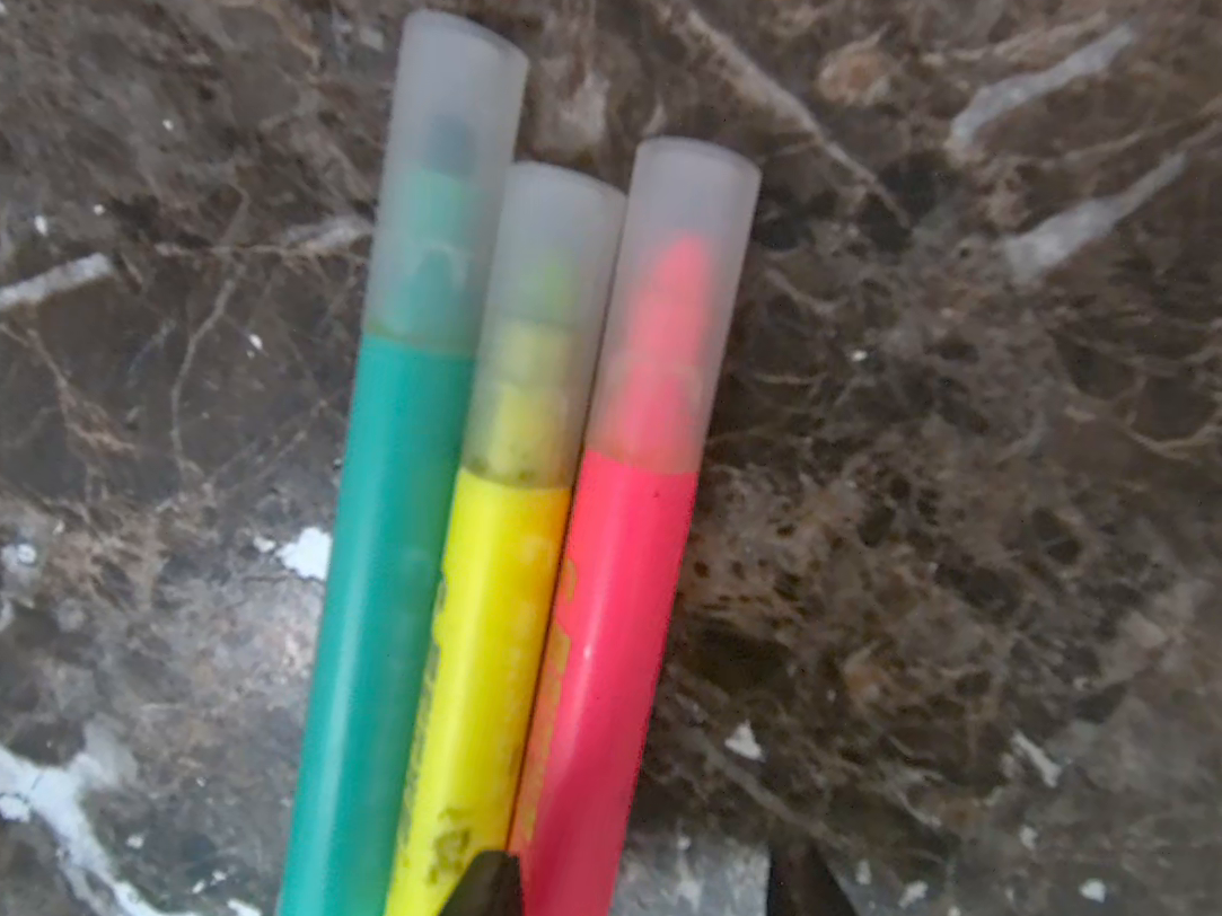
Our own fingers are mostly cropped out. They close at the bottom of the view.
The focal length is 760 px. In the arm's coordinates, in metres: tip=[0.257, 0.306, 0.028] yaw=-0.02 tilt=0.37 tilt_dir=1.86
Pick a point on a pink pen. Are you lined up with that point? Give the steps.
Pink pen: at (695, 186)
Where the gripper would land: (660, 814)
Error right in the picture ≈ 0.004 m
Error up in the picture ≈ 0.080 m
Picture right, in the arm's axes = (cos(yaw), sin(yaw)) = (cos(-0.02), sin(-0.02)) = (1.000, -0.020)
Picture up, in the arm's axes = (-sin(yaw), cos(yaw)) = (0.020, 1.000)
Move = error right × picture right + error up × picture up = 0.004 × (1.000, -0.020) + 0.080 × (0.020, 1.000) = (0.006, 0.080) m
Goal = tip + move = (0.257, 0.306) + (0.006, 0.080) = (0.263, 0.386) m
Length of the move = √(0.006² + 0.080²) = 0.080 m
Lined up (within 0.02 m)? 0.080 ≥ 0.02, so no
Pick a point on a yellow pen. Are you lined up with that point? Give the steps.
Yellow pen: at (560, 223)
Where the gripper would land: (660, 814)
Error right in the picture ≈ -0.012 m
Error up in the picture ≈ 0.076 m
Picture right, in the arm's axes = (cos(yaw), sin(yaw)) = (cos(-0.02), sin(-0.02)) = (1.000, -0.020)
Picture up, in the arm's axes = (-sin(yaw), cos(yaw)) = (0.020, 1.000)
Move = error right × picture right + error up × picture up = -0.012 × (1.000, -0.020) + 0.076 × (0.020, 1.000) = (-0.010, 0.076) m
Goal = tip + move = (0.257, 0.306) + (-0.010, 0.076) = (0.247, 0.382) m
Length of the move = √((-0.010)² + 0.076²) = 0.077 m
Lined up (within 0.02 m)? 0.077 ≥ 0.02, so no
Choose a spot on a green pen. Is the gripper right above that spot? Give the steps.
Green pen: at (462, 73)
Where the gripper would land: (660, 814)
Error right in the picture ≈ -0.024 m
Error up in the picture ≈ 0.093 m
Picture right, in the arm's axes = (cos(yaw), sin(yaw)) = (cos(-0.02), sin(-0.02)) = (1.000, -0.020)
Picture up, in the arm's axes = (-sin(yaw), cos(yaw)) = (0.020, 1.000)
Move = error right × picture right + error up × picture up = -0.024 × (1.000, -0.020) + 0.093 × (0.020, 1.000) = (-0.022, 0.093) m
Goal = tip + move = (0.257, 0.306) + (-0.022, 0.093) = (0.235, 0.399) m
Length of the move = √((-0.022)² + 0.093²) = 0.096 m
Lined up (within 0.02 m)? 0.096 ≥ 0.02, so no
